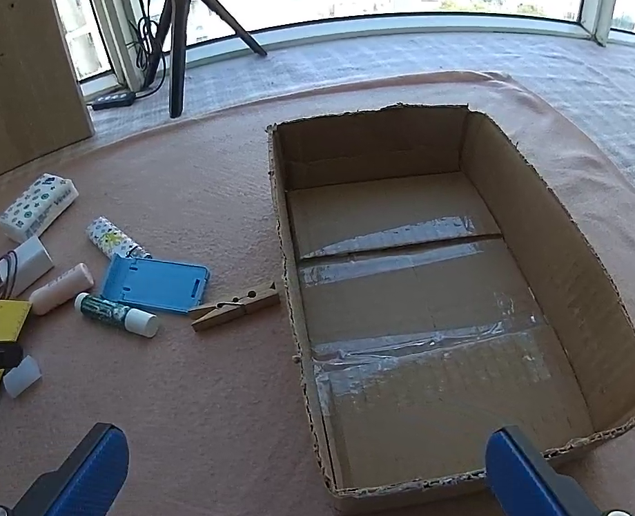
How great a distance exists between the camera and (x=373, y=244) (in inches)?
11.74

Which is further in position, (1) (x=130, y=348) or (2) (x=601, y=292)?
(1) (x=130, y=348)

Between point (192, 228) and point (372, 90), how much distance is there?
0.278 meters

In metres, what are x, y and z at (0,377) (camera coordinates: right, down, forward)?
(-0.232, 0.081, 0.238)

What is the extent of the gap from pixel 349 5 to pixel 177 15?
1.024 feet

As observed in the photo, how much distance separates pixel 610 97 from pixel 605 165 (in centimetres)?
24.3

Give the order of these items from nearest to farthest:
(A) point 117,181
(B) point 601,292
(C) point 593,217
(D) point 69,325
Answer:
(B) point 601,292 < (D) point 69,325 < (C) point 593,217 < (A) point 117,181

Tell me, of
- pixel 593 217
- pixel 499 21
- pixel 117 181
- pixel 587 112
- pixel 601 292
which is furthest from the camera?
pixel 499 21

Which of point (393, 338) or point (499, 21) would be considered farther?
point (499, 21)

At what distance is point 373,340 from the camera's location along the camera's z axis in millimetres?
248

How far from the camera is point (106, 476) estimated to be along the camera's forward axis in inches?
3.34

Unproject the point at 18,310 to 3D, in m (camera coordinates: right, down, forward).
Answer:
(-0.229, 0.034, 0.266)

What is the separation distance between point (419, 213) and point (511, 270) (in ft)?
0.266

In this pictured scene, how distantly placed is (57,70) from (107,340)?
0.361 meters

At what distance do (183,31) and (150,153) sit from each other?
16.4 cm

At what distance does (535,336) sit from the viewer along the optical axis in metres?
0.239

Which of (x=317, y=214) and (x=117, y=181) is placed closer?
(x=317, y=214)

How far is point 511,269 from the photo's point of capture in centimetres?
27.8

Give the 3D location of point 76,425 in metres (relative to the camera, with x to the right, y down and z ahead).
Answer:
(-0.152, 0.102, 0.221)

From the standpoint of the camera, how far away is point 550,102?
46.6cm

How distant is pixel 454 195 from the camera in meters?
0.330

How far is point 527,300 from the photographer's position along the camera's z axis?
0.852 feet

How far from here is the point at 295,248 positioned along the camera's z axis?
299 mm
